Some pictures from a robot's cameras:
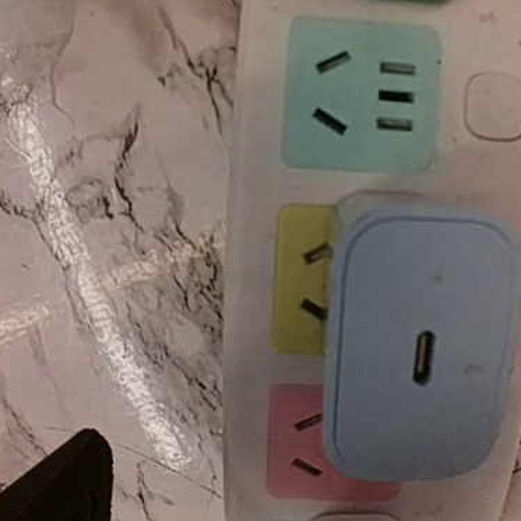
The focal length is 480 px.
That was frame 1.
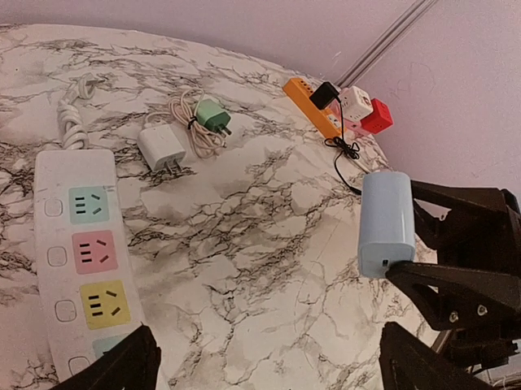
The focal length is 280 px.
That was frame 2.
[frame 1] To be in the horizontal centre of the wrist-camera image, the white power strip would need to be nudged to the left.
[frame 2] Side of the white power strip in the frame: left.
